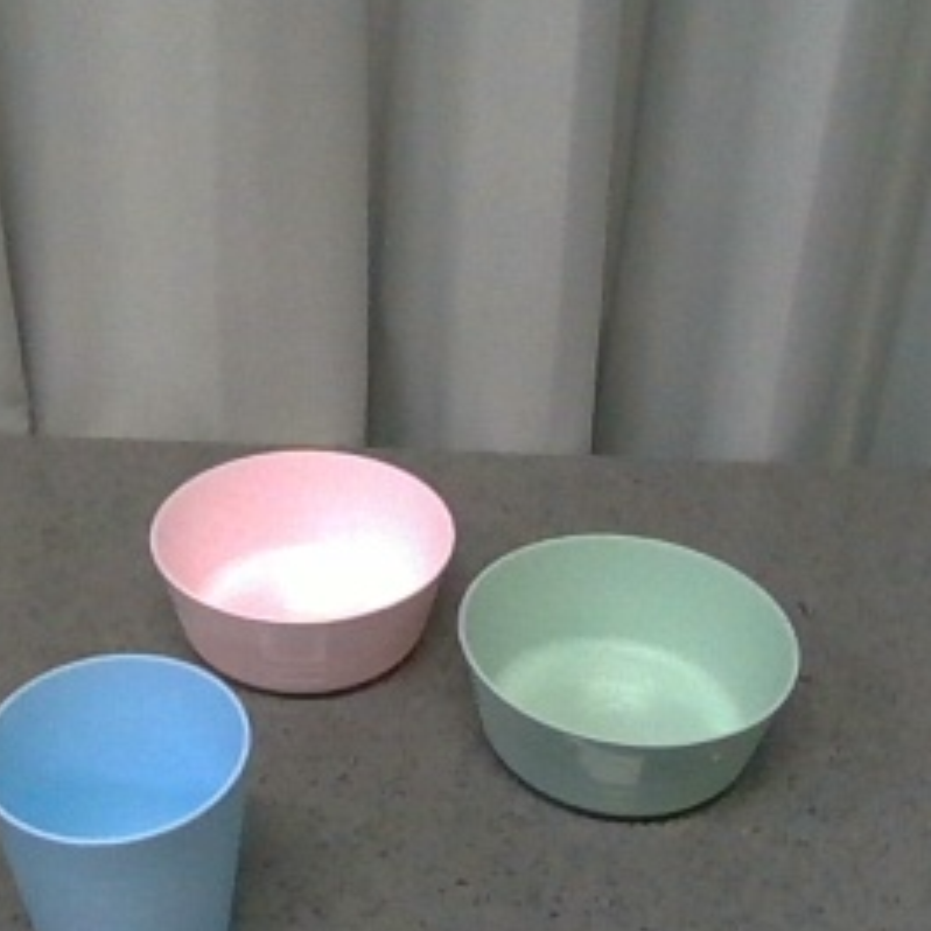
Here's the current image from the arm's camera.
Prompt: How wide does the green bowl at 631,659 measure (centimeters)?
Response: 11.6 centimeters

